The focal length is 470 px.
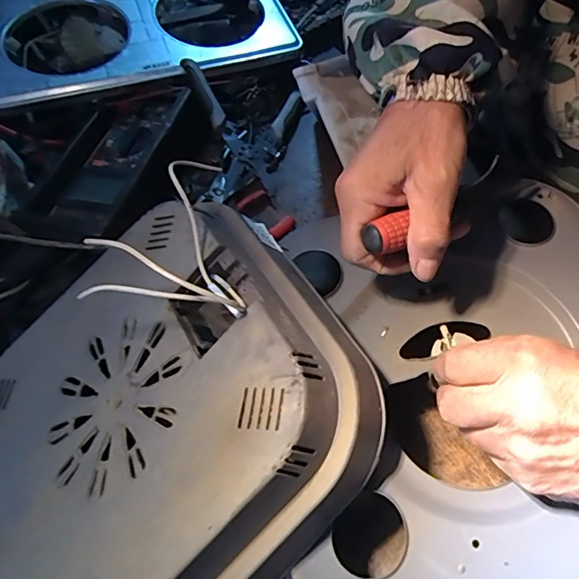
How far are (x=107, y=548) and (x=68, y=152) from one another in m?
0.39

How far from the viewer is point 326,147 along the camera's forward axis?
21.53 inches

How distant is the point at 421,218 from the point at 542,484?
15.2 centimetres

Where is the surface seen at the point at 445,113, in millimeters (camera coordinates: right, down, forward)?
(90, -102, 251)

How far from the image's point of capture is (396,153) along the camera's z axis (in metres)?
0.26

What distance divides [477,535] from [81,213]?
16.80 inches

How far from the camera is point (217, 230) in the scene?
0.34 meters

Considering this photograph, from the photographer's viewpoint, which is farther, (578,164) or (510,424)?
(578,164)

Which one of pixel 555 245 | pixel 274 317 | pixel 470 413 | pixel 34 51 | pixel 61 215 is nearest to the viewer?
pixel 470 413

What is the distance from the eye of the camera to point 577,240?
0.33 m

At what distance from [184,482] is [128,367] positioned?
92 millimetres

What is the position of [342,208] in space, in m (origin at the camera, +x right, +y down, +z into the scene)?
(0.034, -0.049, 0.279)

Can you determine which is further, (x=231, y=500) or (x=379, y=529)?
(x=379, y=529)

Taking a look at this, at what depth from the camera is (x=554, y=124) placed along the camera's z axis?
347 mm

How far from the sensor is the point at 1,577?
32.4 cm

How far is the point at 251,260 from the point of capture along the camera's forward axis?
323mm

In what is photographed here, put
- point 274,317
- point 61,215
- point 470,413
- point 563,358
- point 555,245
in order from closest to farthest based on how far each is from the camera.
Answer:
point 563,358
point 470,413
point 274,317
point 555,245
point 61,215

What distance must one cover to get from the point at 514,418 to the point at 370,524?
0.16 metres

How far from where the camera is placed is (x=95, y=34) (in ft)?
1.93

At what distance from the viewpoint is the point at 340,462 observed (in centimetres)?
25.9

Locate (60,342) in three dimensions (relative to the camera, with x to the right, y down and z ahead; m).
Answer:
(-0.157, 0.034, 0.372)

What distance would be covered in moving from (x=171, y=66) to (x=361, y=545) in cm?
51.6

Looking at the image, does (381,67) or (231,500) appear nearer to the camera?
(231,500)
